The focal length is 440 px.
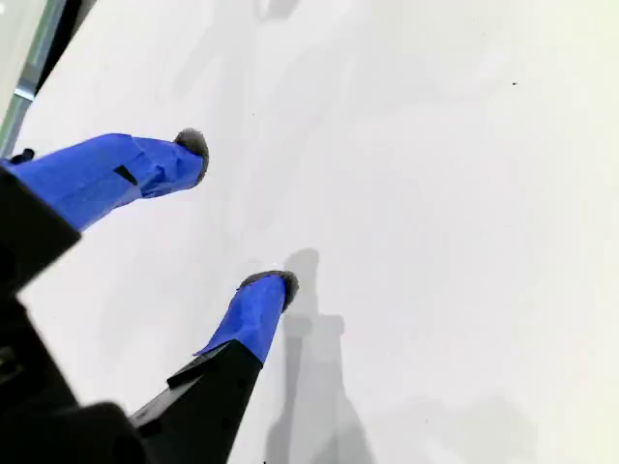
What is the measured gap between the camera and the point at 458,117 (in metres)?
0.14

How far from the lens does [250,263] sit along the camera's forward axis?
20.5 centimetres

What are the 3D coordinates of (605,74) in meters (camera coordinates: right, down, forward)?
(0.078, -0.041, 0.116)

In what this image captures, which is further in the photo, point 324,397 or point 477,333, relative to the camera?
point 324,397

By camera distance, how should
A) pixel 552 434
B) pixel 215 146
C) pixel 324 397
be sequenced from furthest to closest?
pixel 215 146 > pixel 324 397 > pixel 552 434

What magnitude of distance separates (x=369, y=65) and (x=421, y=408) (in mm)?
132

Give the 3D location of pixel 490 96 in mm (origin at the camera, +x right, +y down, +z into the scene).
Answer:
(56, -43, 138)

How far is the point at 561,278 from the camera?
112mm

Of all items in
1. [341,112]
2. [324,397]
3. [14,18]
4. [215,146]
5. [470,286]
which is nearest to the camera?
[470,286]

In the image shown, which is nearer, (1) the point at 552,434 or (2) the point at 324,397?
(1) the point at 552,434

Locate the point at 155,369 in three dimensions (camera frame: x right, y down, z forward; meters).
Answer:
(-0.087, 0.076, 0.240)

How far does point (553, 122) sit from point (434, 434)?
94mm

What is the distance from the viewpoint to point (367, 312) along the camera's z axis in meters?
0.15

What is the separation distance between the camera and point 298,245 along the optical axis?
0.605 ft

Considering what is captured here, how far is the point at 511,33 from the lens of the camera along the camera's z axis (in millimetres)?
139

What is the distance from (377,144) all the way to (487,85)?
1.70 inches

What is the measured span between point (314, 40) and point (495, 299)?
15.3 centimetres

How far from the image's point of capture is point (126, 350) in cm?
27.4

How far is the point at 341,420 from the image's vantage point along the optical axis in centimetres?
14.7

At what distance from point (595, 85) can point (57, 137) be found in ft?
1.97

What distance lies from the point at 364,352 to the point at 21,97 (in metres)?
1.16

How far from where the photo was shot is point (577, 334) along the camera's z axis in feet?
0.35

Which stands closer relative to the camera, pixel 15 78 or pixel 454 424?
pixel 454 424
